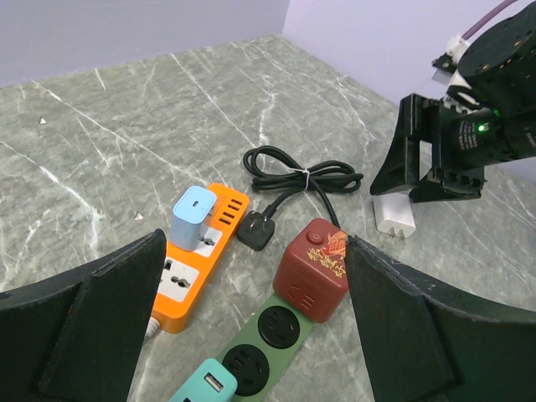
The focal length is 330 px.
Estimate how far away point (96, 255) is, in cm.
31.0
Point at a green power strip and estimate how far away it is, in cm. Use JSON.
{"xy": [280, 358], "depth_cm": 26.0}
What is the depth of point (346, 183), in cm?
45.5
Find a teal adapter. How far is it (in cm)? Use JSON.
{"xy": [211, 384], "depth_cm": 19.3}
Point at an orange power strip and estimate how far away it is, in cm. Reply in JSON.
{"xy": [172, 309], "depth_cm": 26.2}
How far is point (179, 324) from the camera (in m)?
0.27
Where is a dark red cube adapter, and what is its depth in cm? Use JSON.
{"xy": [310, 280], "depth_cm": 25.2}
